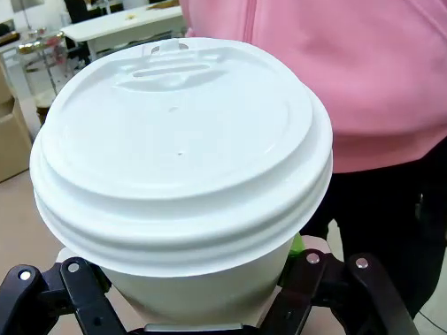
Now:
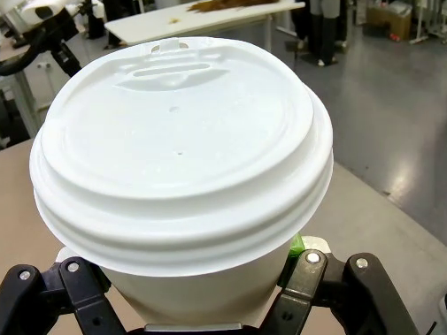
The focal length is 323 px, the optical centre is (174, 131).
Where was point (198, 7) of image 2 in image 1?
[157, 6]
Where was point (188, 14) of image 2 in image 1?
[146, 11]
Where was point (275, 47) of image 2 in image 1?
hidden
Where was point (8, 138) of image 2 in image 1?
out of view
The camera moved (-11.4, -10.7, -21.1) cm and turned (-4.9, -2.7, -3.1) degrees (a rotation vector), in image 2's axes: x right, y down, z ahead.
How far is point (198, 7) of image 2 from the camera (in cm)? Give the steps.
In image 1: (157, 6)
Lens distortion: too large to triangulate
Estimated depth ≈ 196.8 cm
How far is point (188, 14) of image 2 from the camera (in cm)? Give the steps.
In image 1: (146, 11)
Lens distortion: too large to triangulate
Estimated depth ≈ 185.5 cm
